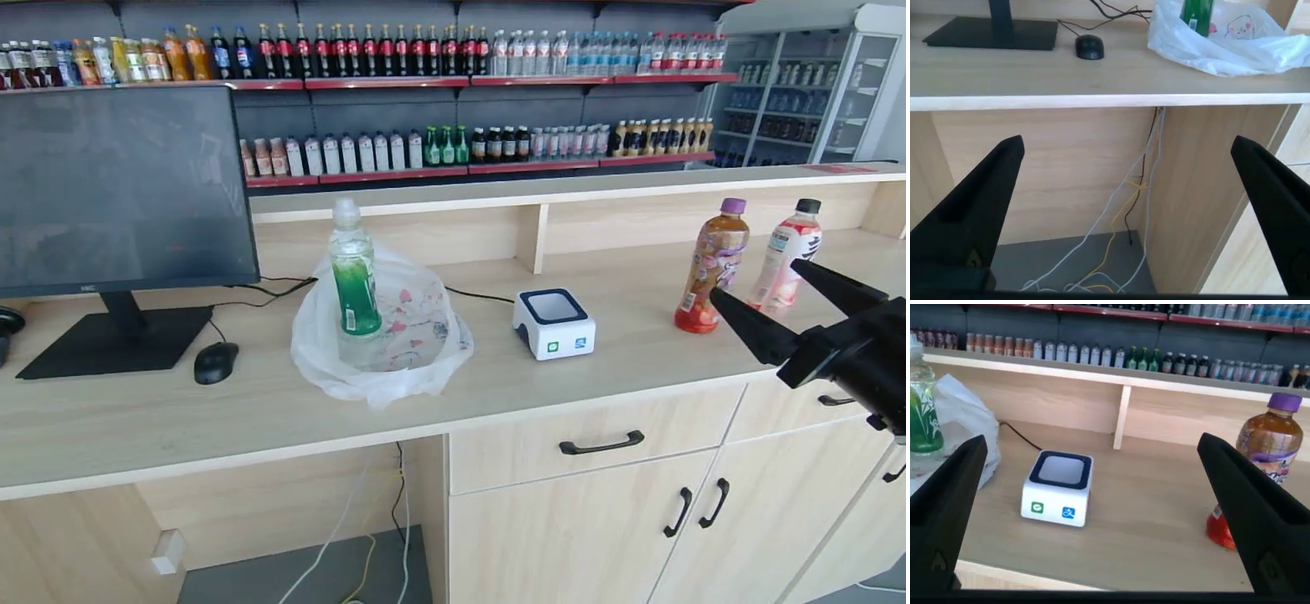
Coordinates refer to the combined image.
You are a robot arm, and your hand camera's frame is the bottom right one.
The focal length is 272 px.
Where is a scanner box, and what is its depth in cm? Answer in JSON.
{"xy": [1056, 488], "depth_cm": 34.8}
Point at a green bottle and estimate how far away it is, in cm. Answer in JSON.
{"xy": [917, 408], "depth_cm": 45.8}
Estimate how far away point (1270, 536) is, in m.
0.077
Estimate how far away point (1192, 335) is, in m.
1.966
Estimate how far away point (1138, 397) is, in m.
0.644
